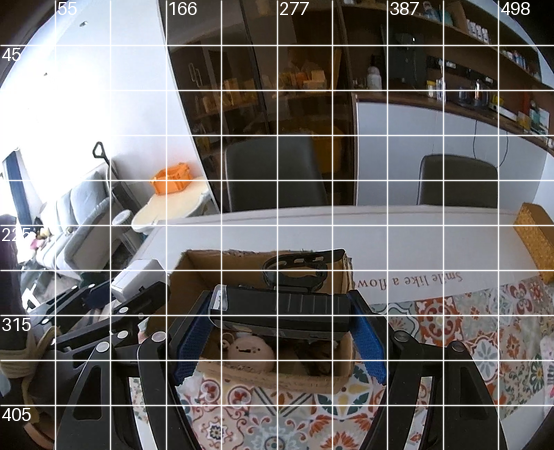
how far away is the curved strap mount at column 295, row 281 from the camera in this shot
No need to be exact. It's 0.11 metres away.
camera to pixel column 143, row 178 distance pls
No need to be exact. It's 1.60 metres away.
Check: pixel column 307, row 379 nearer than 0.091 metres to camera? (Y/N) N
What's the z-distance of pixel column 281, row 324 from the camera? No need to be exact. I'd say 0.09 metres.
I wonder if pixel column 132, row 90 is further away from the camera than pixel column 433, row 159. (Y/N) Y
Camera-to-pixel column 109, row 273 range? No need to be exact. Roughly 1.56 metres from the viewpoint.
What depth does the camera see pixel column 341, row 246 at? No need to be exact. Pixel column 341, row 246 sits about 0.46 metres away.
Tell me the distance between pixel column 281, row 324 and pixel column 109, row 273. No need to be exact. My estimate is 2.24 metres.
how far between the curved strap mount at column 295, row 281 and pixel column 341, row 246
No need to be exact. I'd say 0.37 metres.
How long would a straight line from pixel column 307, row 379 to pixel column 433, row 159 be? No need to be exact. Somewhere around 0.62 metres.
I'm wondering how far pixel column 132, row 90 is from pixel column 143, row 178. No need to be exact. About 0.83 metres, straight-line.
